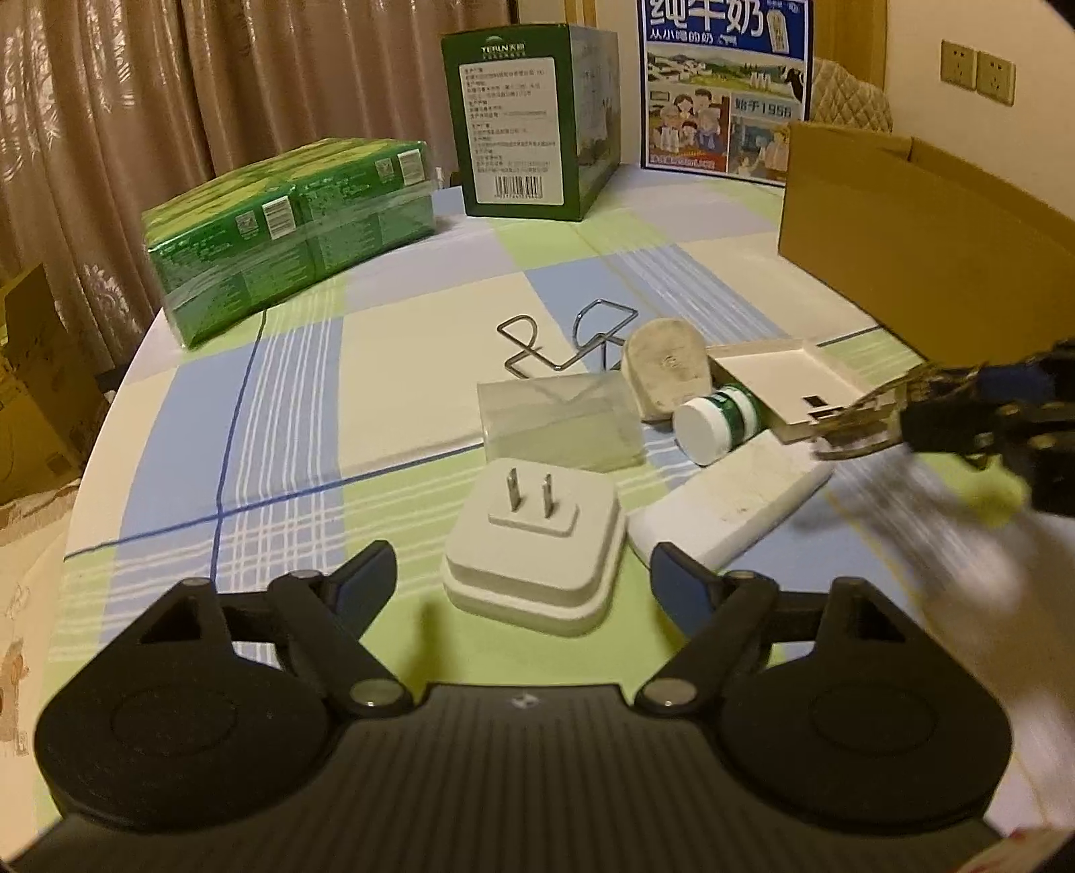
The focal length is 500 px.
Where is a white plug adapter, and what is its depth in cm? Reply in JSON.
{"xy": [535, 544], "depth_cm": 17.5}
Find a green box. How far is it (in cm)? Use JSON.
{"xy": [531, 92], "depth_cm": 38.8}
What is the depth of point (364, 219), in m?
0.405
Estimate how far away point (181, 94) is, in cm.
85.1
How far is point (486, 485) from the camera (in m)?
0.196
